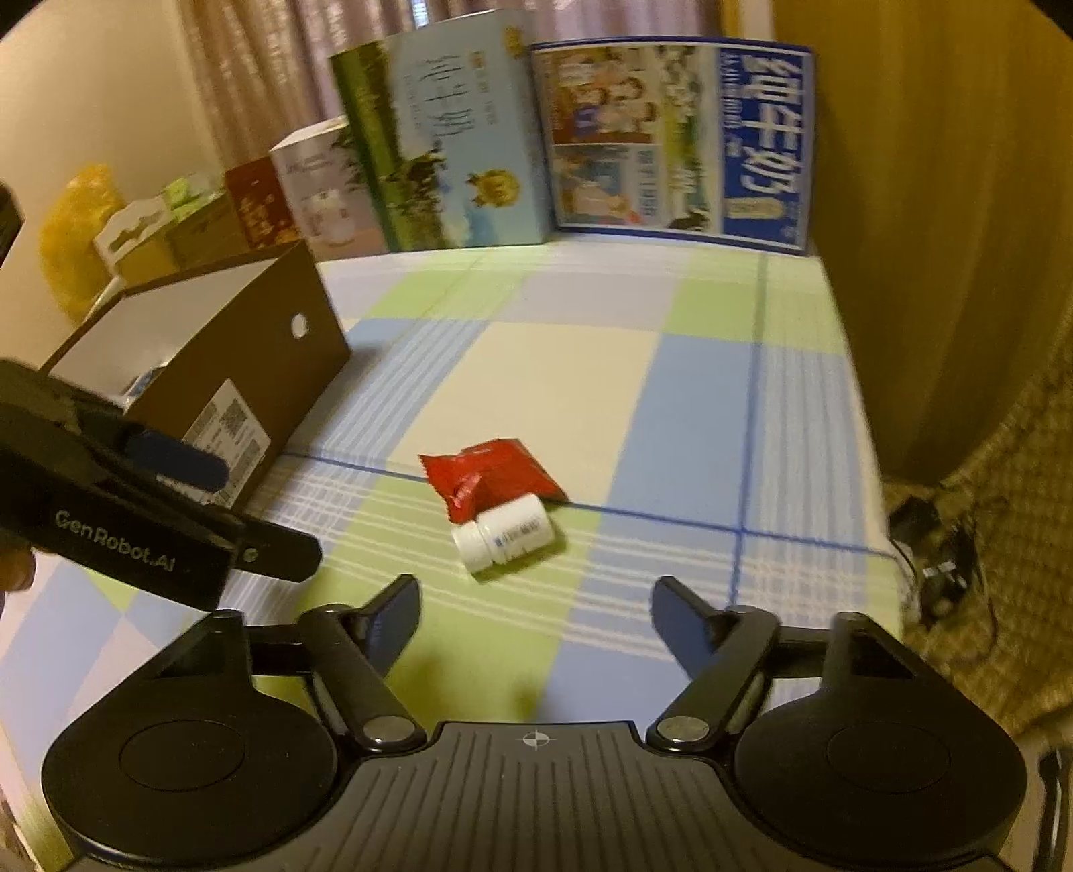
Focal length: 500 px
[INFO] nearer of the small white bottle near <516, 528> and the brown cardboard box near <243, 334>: The small white bottle
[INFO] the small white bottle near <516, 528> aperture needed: 2.7 cm
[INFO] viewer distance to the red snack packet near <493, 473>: 26.4 cm
